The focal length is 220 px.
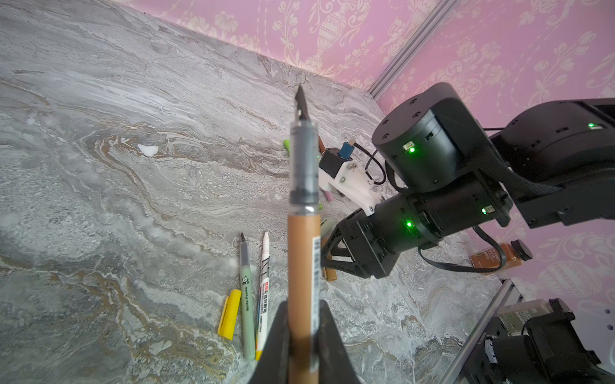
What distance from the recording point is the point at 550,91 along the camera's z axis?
0.529 m

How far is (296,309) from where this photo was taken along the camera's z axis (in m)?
0.072

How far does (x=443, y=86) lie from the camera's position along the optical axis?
0.556 feet

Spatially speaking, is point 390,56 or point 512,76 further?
point 390,56

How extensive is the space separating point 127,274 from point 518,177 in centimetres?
33.2

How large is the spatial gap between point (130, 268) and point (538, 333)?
0.557 meters

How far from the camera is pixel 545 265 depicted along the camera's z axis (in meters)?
0.550

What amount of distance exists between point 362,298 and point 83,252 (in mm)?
323

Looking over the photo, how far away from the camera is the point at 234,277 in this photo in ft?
0.805

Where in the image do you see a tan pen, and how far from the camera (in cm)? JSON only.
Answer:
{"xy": [303, 259], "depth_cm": 7.0}

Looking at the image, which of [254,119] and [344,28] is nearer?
[254,119]

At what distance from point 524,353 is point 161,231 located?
54.9cm

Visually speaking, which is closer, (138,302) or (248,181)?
(138,302)

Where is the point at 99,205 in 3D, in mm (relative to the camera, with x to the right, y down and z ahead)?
(-206, 17, 215)

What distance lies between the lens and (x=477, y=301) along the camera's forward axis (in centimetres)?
46.4

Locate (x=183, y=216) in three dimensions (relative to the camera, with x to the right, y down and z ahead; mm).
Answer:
(-141, 30, 251)

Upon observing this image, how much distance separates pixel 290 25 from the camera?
56.3cm

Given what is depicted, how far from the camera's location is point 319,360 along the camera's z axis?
0.224 ft
